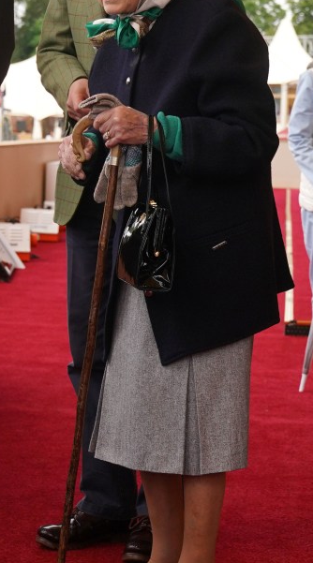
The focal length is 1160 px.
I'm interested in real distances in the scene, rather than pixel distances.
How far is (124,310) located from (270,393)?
255cm

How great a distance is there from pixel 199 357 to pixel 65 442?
1.71 meters

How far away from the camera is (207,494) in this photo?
2.37 m

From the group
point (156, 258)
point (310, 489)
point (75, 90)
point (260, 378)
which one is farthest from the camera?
point (260, 378)

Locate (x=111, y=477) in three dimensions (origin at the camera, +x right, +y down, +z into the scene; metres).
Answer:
(-0.11, 0.50, 3.00)

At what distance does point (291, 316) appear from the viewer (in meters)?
6.75

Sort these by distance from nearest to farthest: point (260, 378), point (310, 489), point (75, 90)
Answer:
point (75, 90) → point (310, 489) → point (260, 378)

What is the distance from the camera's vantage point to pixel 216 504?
239cm

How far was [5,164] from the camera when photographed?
32.0 ft

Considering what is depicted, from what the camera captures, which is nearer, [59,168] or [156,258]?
[156,258]

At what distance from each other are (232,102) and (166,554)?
0.98m

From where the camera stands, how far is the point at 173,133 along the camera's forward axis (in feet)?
7.17

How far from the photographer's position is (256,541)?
3.10 metres

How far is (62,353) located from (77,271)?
2.61m

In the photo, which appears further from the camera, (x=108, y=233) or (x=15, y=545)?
(x=15, y=545)

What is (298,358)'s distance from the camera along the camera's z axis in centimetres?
568

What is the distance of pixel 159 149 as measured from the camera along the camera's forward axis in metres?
2.20

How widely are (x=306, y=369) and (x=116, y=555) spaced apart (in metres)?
2.13

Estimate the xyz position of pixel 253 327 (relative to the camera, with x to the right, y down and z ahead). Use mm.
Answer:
(195, 92, 2343)

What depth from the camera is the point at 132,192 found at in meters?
2.33

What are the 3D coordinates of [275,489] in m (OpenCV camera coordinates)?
(0.36, 0.63, 3.54)

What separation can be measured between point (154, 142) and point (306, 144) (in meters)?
3.07

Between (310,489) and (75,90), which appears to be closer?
(75,90)
